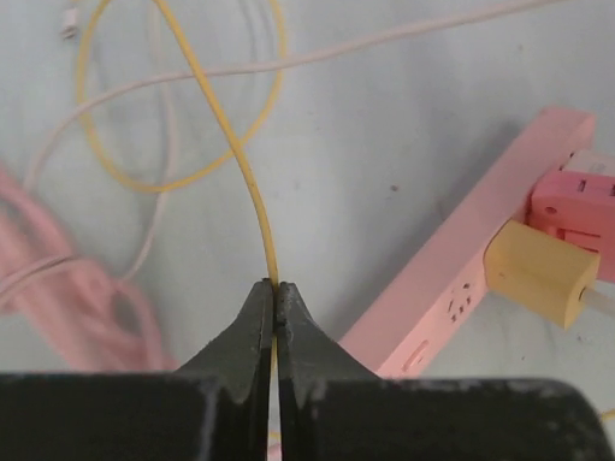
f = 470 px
If air were blown at the yellow plug from the photo's middle outward, which way would the yellow plug be pushed, left or right?
Answer: right
A box must be placed so both the yellow plug and the pink power strip are to its right in the image. Which one should it sit just beside, the yellow plug or the pink power strip?
Answer: the pink power strip
If the pink power strip were removed, would the number of items to the left of the gripper, from the camera's view, go down?
Answer: no
